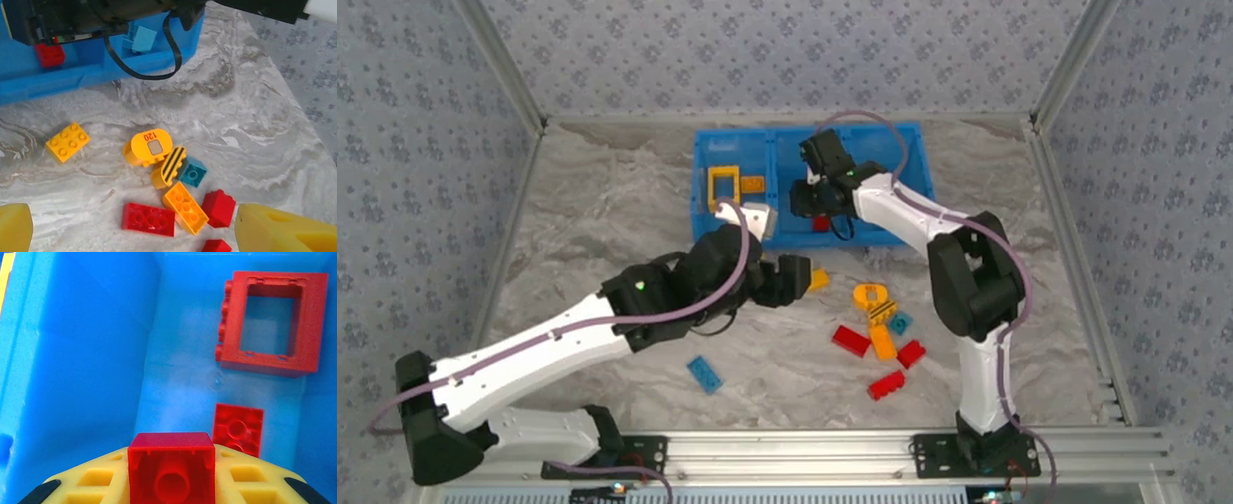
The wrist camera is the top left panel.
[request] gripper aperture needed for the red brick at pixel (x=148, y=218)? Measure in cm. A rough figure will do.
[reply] 3
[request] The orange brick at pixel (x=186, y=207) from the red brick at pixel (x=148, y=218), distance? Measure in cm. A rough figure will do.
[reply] 6
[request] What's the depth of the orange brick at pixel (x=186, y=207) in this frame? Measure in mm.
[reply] 367
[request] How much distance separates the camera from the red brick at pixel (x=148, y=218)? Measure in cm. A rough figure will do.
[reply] 34
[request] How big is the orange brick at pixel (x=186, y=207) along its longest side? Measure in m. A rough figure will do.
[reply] 0.06
